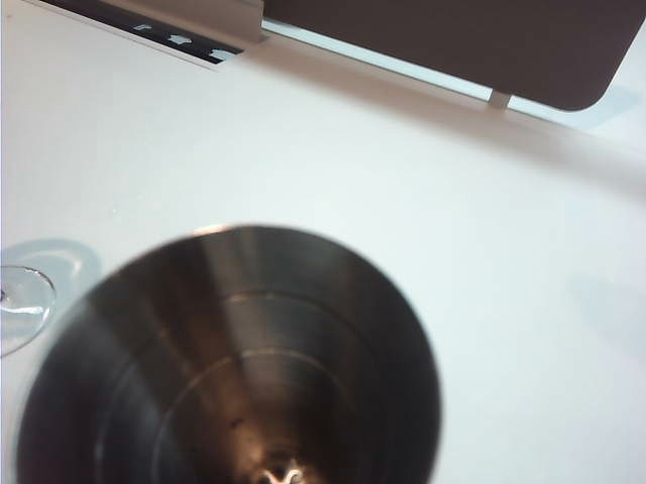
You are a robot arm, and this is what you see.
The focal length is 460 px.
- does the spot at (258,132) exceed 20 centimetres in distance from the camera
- Yes.
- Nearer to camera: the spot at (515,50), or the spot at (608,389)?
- The spot at (608,389).
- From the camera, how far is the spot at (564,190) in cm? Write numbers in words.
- Forty-four centimetres.
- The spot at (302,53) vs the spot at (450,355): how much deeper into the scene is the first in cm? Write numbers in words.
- Thirty-three centimetres.
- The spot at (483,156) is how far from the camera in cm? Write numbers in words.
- Forty-seven centimetres.
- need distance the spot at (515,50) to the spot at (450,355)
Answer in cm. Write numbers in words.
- Thirty-eight centimetres.
